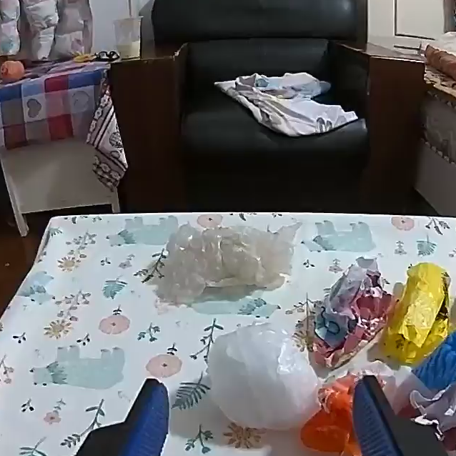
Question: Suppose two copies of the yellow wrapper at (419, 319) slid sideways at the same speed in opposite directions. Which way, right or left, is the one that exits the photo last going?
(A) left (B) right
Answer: A

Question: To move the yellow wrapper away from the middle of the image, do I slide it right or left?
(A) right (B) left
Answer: A

